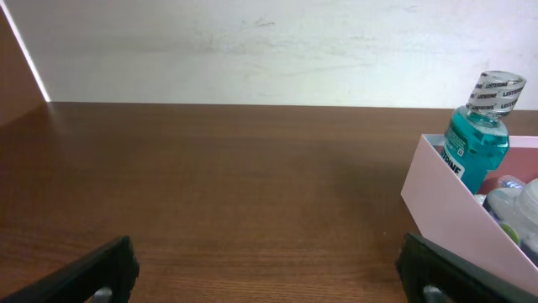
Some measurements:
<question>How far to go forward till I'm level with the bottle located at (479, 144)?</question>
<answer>14.6 cm.</answer>
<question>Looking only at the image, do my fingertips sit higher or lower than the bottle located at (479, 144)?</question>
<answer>Lower.</answer>
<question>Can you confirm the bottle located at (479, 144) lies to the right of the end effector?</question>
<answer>Yes.</answer>
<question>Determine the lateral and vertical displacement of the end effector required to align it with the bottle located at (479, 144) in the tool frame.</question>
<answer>Right by 18.4 cm and down by 2.6 cm.</answer>
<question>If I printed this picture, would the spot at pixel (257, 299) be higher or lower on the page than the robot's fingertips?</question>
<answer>Lower.</answer>
